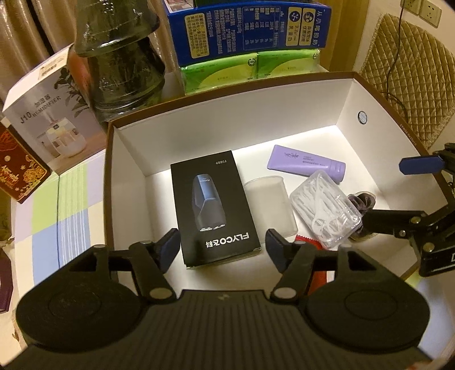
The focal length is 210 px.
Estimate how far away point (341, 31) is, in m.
0.551
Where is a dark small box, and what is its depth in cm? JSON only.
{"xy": [217, 229], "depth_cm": 21.2}
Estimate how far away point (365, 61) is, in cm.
61.0
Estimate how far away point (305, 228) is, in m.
0.250
